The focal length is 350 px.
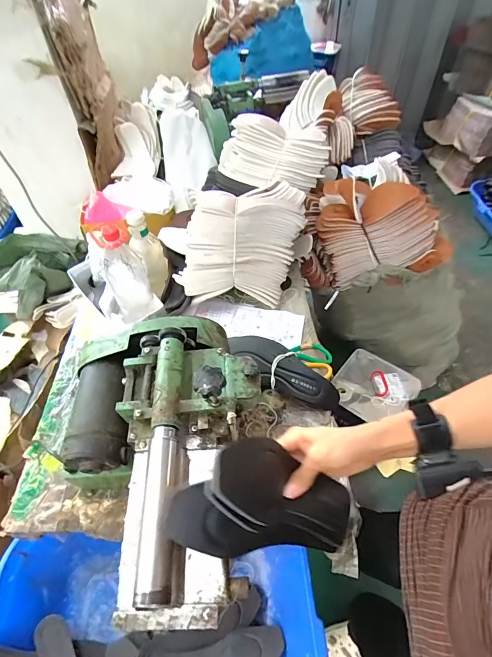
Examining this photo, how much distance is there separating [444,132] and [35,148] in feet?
7.104

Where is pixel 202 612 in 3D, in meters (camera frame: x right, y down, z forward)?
(-0.045, 0.291, 0.352)

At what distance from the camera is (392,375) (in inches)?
45.06

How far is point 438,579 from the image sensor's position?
0.443m

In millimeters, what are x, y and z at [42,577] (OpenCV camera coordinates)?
(-417, 509, 697)

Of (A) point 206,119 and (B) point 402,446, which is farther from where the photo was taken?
(A) point 206,119

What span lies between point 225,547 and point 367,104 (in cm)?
114.9

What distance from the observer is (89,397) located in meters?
0.540

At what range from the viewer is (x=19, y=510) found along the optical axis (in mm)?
620

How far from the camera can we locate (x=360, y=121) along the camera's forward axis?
103.8cm

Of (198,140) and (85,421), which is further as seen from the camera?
(198,140)

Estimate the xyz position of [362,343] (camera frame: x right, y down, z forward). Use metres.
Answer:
(0.415, 0.056, 1.276)

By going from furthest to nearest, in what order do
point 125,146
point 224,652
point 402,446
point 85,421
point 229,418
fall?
point 125,146 > point 224,652 > point 85,421 > point 229,418 > point 402,446

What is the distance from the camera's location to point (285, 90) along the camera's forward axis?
3.814ft

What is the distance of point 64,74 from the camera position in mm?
923

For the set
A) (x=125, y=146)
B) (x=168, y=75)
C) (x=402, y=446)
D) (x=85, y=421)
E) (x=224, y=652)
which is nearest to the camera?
(x=402, y=446)

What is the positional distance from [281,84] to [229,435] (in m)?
1.149

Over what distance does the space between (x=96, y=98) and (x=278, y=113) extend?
1.970 ft

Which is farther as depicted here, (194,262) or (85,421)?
(194,262)

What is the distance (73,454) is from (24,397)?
2.699 feet

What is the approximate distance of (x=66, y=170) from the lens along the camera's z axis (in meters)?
1.050

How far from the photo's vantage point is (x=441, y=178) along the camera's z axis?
2316 millimetres

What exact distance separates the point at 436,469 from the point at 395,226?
63.7 cm
